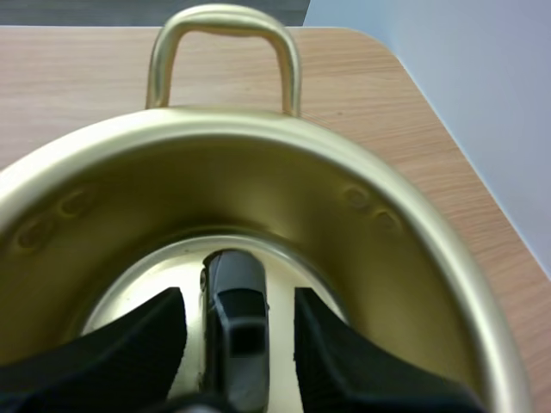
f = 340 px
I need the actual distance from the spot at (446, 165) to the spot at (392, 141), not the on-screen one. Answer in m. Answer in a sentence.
The direct distance between the spot at (446, 165) and the spot at (392, 141) works out to 0.044 meters.

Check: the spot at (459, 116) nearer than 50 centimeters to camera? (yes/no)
Yes.

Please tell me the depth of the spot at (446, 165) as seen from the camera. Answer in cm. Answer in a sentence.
The spot at (446, 165) has a depth from the camera of 24.1 centimeters.

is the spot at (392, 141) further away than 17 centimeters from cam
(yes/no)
Yes.

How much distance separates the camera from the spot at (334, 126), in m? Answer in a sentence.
The distance between the lens and the spot at (334, 126) is 0.231 meters.

